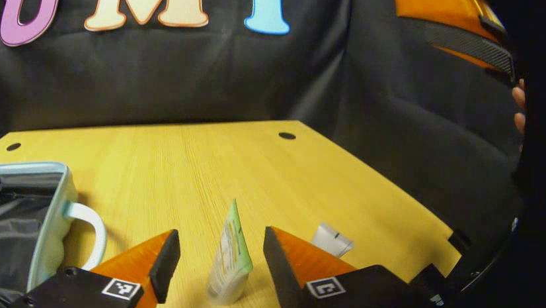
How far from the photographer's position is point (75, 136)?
38.8 centimetres

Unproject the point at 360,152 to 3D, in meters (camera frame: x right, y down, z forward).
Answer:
(0.353, -0.006, 0.797)

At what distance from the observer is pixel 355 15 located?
24.27 inches

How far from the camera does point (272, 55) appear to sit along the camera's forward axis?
1.997 feet

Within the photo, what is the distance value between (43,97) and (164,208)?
1.857 feet

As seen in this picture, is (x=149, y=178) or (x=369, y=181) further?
(x=369, y=181)

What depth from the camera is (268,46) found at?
0.588m

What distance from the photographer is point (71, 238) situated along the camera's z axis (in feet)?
0.524

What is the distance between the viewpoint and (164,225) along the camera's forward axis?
0.788 feet

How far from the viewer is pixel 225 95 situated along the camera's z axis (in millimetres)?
620

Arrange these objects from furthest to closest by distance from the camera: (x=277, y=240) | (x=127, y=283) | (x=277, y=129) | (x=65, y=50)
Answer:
(x=277, y=129), (x=65, y=50), (x=277, y=240), (x=127, y=283)

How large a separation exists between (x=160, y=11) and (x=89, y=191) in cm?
53.0

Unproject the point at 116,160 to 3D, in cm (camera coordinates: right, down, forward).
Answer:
(-32.0, 1.9, 34.9)

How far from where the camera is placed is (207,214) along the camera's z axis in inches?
11.18

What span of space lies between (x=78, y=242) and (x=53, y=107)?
52.1 centimetres

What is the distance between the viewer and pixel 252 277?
202 mm

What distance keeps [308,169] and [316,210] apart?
151 millimetres

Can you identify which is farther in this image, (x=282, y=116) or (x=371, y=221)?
(x=282, y=116)

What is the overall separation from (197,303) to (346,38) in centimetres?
94.6

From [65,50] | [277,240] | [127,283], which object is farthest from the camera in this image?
[65,50]

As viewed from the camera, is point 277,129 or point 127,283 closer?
point 127,283

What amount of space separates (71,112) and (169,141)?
1.140 ft

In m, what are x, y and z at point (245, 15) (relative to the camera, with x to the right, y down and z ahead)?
(-0.053, -0.469, 0.507)
